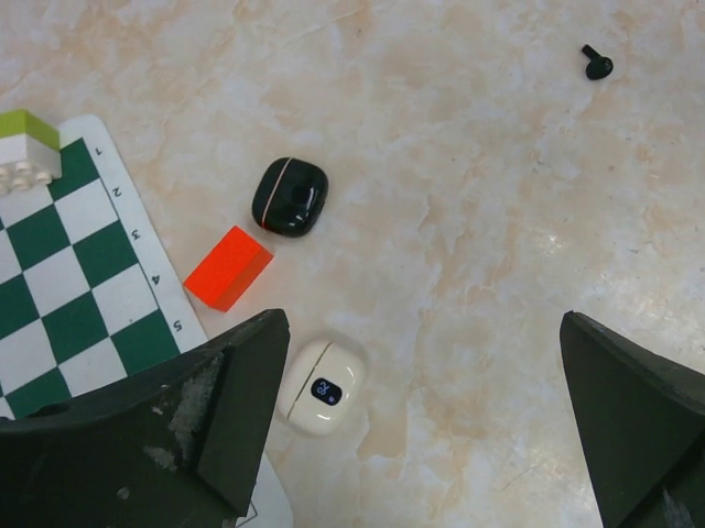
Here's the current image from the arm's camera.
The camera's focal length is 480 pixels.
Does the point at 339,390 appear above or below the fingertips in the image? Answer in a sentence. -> The point at 339,390 appears below the fingertips in the image.
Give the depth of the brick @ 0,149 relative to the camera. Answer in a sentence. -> The depth of the brick @ 0,149 is 315 millimetres.
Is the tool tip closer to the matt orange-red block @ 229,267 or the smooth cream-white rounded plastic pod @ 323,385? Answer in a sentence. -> Comparing distances from the fingertips to the matt orange-red block @ 229,267 and to the smooth cream-white rounded plastic pod @ 323,385, the shorter one belongs to the smooth cream-white rounded plastic pod.
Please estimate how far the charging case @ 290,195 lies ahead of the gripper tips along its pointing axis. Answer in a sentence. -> The charging case @ 290,195 lies ahead of the gripper tips, along the gripper axis, by 155 millimetres.
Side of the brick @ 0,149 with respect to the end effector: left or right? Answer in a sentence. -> To reach the brick @ 0,149, the hand has to go left.
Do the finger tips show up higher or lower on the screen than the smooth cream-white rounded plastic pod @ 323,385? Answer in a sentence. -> In the image, the finger tips appear higher than the smooth cream-white rounded plastic pod @ 323,385.
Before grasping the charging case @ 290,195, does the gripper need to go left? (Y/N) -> Y
